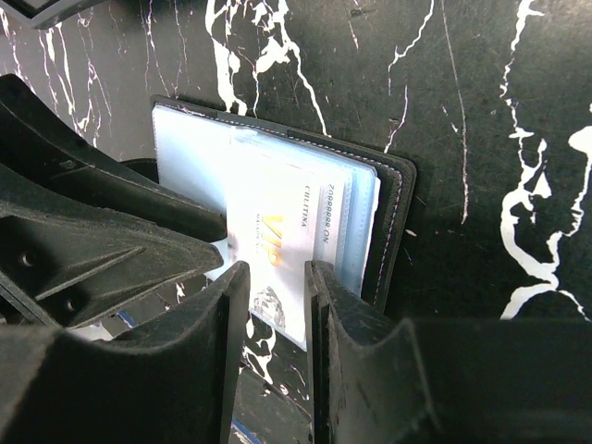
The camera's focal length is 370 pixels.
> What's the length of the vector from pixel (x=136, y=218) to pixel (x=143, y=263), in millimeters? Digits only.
21
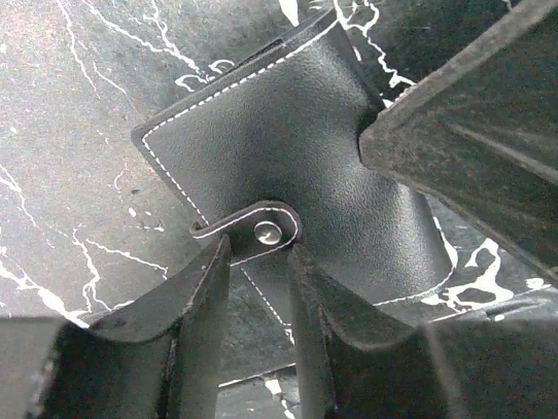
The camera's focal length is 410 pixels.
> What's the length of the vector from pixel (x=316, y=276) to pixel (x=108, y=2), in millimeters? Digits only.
105
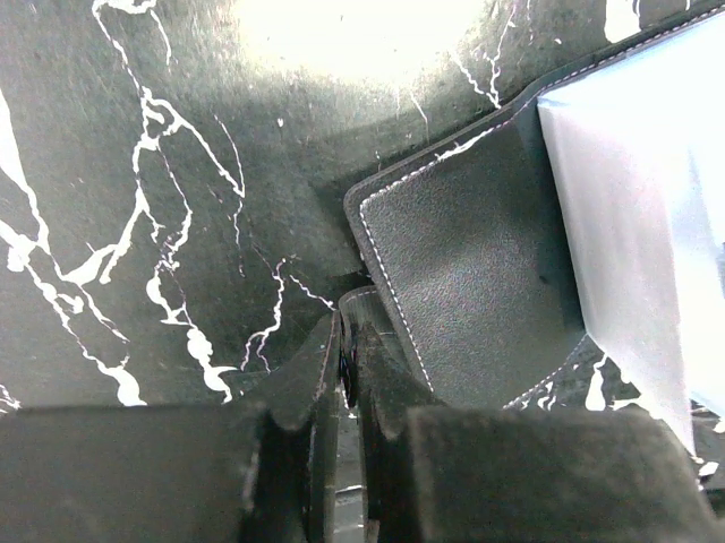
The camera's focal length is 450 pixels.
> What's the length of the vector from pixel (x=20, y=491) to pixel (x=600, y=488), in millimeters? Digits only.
40
